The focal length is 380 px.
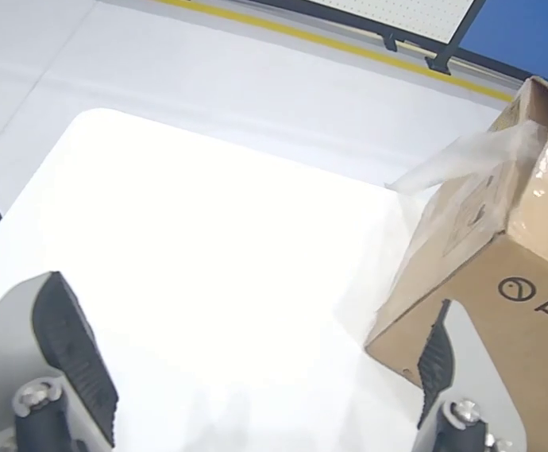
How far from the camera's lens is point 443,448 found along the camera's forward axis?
0.07 m

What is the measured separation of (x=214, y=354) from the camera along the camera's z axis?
0.939 feet

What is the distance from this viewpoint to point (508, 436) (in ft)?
0.26

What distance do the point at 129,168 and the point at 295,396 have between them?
10.68 inches

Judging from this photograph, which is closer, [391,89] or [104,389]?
[104,389]

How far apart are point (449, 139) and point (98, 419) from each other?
1971 mm

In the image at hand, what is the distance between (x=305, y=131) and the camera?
1.56 metres

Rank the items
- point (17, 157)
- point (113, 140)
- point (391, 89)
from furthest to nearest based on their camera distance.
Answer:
1. point (391, 89)
2. point (17, 157)
3. point (113, 140)

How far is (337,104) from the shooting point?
1748 millimetres

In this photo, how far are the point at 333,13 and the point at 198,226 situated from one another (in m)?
2.13

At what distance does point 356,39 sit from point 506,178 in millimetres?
2220

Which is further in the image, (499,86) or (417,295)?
(499,86)

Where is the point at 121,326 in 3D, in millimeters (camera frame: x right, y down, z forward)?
(-119, 77, 281)

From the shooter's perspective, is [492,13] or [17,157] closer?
[17,157]

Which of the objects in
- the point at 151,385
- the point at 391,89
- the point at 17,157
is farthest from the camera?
the point at 391,89

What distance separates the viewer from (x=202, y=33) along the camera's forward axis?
5.998 ft

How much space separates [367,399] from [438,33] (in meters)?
2.38

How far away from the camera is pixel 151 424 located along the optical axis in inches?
9.50

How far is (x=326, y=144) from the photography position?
154.5 cm

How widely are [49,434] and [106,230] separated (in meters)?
0.29

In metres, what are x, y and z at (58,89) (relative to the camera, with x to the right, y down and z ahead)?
(-0.762, -0.485, 1.350)

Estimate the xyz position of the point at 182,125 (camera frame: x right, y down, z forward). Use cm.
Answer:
(-32.7, -35.8, 139.4)

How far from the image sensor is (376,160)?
1.56 metres
